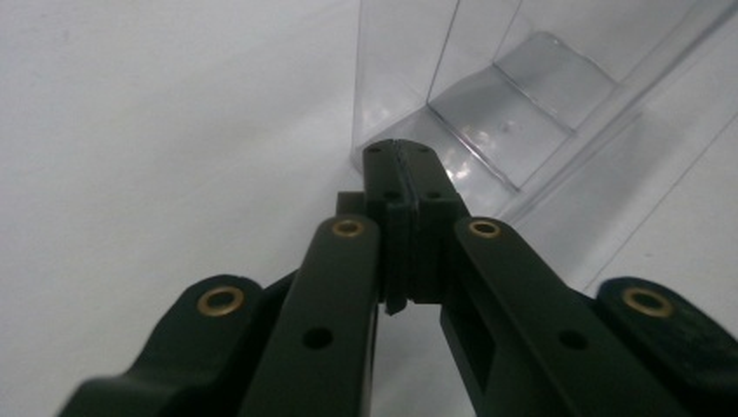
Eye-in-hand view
> I'd like the distance from the camera to the organiser seen at column 523, row 105. [meters] Answer in a sentence.
The image puts the organiser seen at column 523, row 105 at a depth of 0.163 metres.
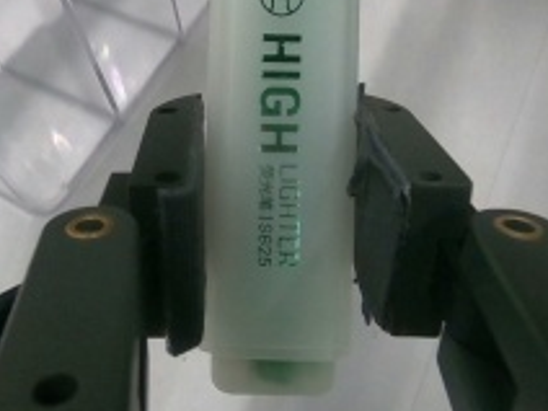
> I'd like the distance from the camera to the green highlighter seen at column 283, row 146. [meters] Answer in a sentence.
The image puts the green highlighter seen at column 283, row 146 at a depth of 0.080 metres.
